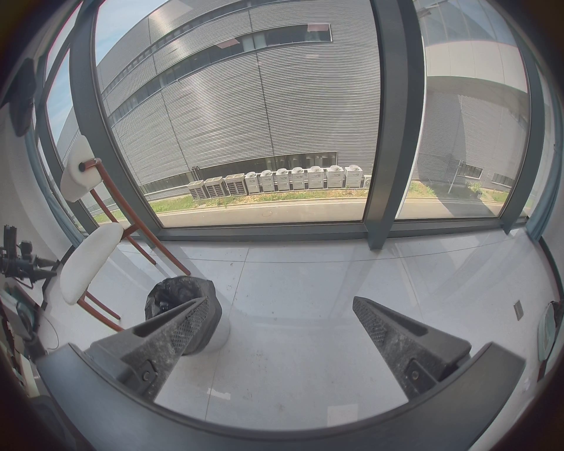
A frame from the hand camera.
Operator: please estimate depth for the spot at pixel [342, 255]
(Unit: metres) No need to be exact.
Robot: 0.72 m.
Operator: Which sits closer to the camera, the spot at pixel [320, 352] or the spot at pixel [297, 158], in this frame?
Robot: The spot at pixel [320, 352].
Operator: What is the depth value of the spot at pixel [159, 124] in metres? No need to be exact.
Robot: 0.53 m.
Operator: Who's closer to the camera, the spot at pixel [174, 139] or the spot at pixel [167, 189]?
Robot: The spot at pixel [174, 139].
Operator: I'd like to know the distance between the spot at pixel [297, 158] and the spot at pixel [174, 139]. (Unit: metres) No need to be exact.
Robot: 0.60 m.
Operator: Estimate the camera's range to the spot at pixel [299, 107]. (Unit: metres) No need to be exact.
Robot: 0.48 m.
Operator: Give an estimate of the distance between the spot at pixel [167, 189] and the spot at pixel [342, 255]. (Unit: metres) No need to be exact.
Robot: 1.08 m.
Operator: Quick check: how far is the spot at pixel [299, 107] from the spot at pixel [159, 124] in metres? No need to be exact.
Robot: 0.66 m.
